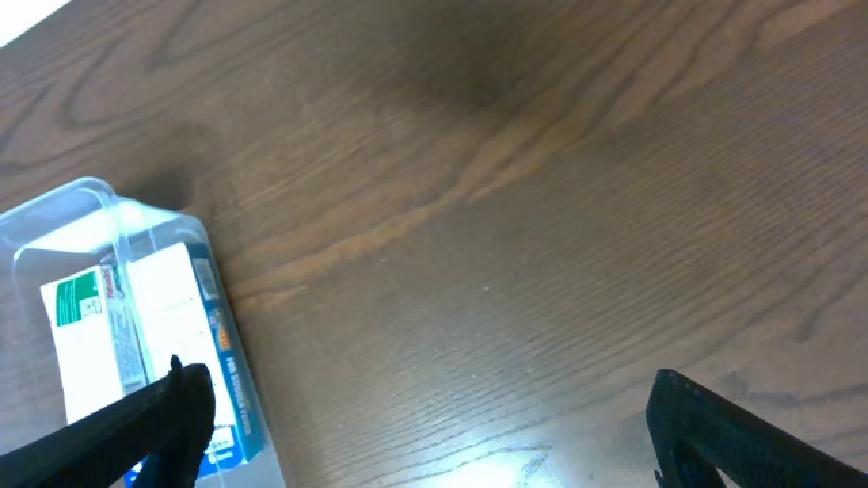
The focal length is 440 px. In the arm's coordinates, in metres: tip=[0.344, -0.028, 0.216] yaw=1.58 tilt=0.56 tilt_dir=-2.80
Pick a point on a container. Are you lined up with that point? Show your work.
Container: pixel (79, 228)
Where the gripper would land: (493, 322)
Error right in the image ≈ -0.300 m
Error up in the image ≈ 0.065 m
Image right, in the arm's axes = (cos(yaw), sin(yaw)) = (cos(1.58), sin(1.58)) = (-0.009, 1.000)
Image up, in the arm's axes = (-sin(yaw), cos(yaw)) = (-1.000, -0.009)
Move = error right × image right + error up × image up = -0.300 × (-0.009, 1.000) + 0.065 × (-1.000, -0.009) = (-0.062, -0.301) m
New position = tip + move = (0.344, -0.028) + (-0.062, -0.301) = (0.282, -0.329) m
Distance to move = √((-0.062)² + (-0.301)²) = 0.307 m
Lined up (within 0.02 m)? 0.307 ≥ 0.02, so no
